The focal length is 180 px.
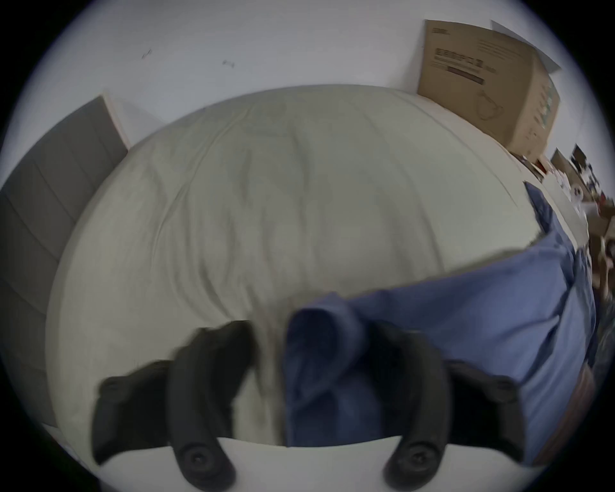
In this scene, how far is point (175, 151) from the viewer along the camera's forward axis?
1.030 feet

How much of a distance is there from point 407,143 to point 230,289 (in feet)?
1.029

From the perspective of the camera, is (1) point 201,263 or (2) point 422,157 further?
(2) point 422,157

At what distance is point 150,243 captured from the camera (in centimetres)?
15.7

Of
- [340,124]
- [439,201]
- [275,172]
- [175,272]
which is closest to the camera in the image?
[175,272]

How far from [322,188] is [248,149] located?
154 millimetres

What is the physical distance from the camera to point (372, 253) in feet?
0.426

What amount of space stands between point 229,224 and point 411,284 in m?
0.159

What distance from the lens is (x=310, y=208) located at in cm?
15.9

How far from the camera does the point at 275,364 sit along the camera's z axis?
0.110 meters

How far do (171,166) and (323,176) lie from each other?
0.299 m

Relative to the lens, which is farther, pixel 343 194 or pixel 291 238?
pixel 343 194

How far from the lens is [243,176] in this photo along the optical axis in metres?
0.199

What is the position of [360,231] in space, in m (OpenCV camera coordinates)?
(0.042, -0.013, 0.142)

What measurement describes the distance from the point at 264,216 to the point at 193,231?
75mm

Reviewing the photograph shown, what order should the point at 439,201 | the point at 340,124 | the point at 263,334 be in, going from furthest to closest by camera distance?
the point at 340,124
the point at 439,201
the point at 263,334

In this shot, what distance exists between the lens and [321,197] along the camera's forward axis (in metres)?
0.166

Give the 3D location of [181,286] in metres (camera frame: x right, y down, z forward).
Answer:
(-0.105, 0.033, 0.126)

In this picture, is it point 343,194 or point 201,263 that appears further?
point 343,194

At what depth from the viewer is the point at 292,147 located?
9.12 inches

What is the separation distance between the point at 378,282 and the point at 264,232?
0.317 feet

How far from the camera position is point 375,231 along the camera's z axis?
14.0 centimetres

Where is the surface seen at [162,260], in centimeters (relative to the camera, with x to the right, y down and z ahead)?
(-14.3, 1.4, 14.2)
